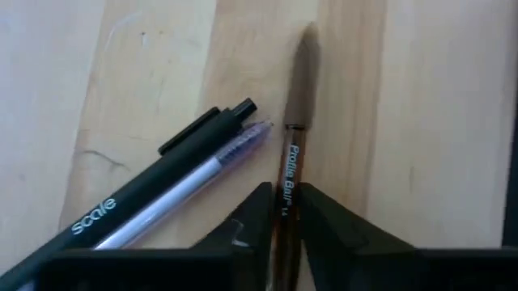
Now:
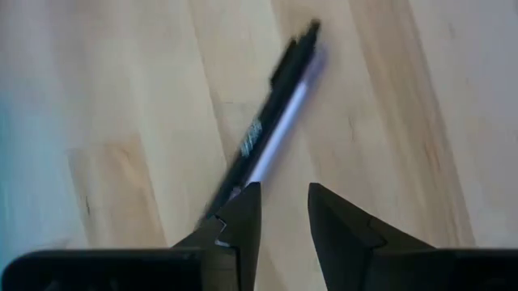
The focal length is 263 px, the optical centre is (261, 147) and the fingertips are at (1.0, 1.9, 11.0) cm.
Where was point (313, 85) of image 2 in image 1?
[230, 163]
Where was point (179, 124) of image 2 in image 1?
out of view
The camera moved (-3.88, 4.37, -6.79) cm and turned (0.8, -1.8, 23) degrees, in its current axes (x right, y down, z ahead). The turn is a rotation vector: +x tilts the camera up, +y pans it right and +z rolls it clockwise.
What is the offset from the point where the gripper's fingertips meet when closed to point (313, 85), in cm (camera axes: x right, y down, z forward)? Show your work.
Same point in image 1: (230, 163)
Lens distortion: small
Corrected for the turn = (230, 163) rotated by (-0.8, 1.8, -23) degrees = (248, 176)
Shift in y = 176 − 85 = 91 px
Pixels from centre = 176 − 147 = 29 px
Depth = (focal length × move down − pixels from centre × move ahead) / shift = (263 × 4.37 − 29 × (-6.79)) / 91 = (1149.31 − (-196.91)) / 91 = 1346.22 / 91 = 14.8 cm
Right of the camera = (x − centre x) × depth / focal length = (313 − 261) × 14.8 / 263 = 2.9 cm
Down from the camera = (y − centre y) × depth / focal length = (85 − 147) × 14.8 / 263 = -3.5 cm
Offset = (right, down, depth) − fingertips = (2.9, -3.5, 14.8) − (1.0, 1.9, 11.0) = (1.9, -5.4, 3.8) cm
Between the fingers? no
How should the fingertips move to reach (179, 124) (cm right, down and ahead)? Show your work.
Same point in image 1: out of view, so can't triangulate
Depth ≈ 14.9 cm
Right of the camera = (x − centre x) × depth / focal length = (179 − 261) × 14.9 / 263 = -4.6 cm
Down from the camera = (y − centre y) × depth / focal length = (124 − 147) × 14.9 / 263 = -1.3 cm
Offset = (right, down, depth) − fingertips = (-4.6, -1.3, 14.9) − (1.0, 1.9, 11.0) = (-5.6, -3.2, 3.9) cm
Between the fingers? no
